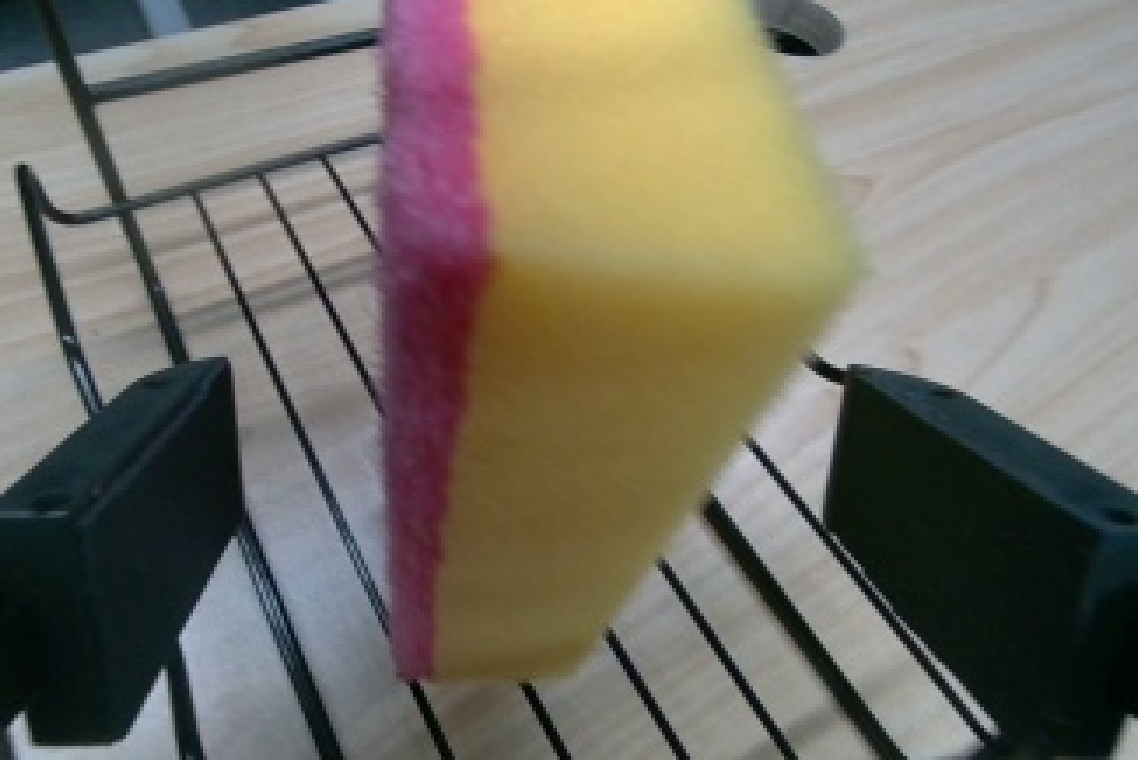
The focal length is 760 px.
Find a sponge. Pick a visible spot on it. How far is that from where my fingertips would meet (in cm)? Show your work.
Where the fingertips would meet: pixel (523, 411), depth ≈ 11.4 cm
Sponge: pixel (621, 264), depth ≈ 4.4 cm
Forward = object depth - fingertip depth = 4.4 - 11.4 = -7.0 cm
Right of the fingertips ≈ 0.0 cm
Down from the fingertips ≈ -1.3 cm
Total distance = √(forward² + right² + down²) = √((-7.0)² + 0.0² + (-1.3)²) = 7.1 cm
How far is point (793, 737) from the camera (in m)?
0.164
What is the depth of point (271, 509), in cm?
18.4
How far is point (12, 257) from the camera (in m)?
0.221
